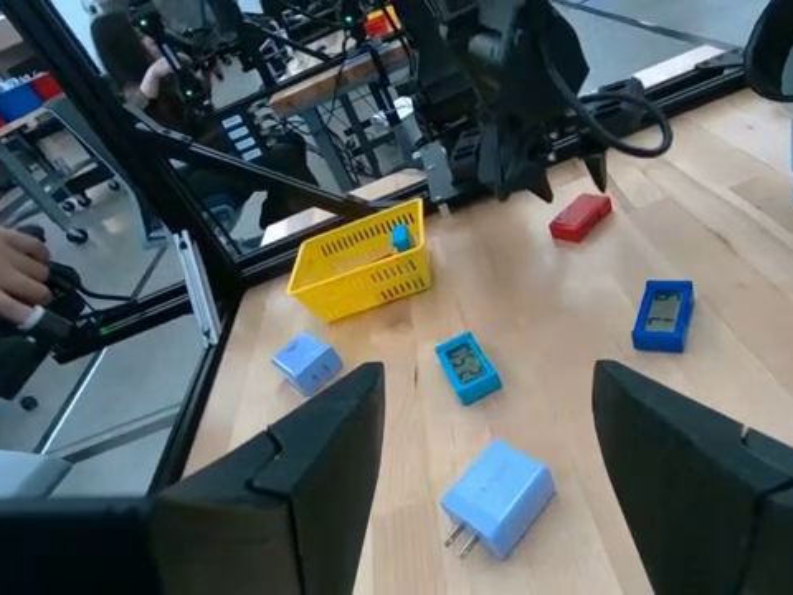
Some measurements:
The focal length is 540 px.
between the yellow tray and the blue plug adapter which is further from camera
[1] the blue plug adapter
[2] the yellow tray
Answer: 2
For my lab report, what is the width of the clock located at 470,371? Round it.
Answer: 3 centimetres
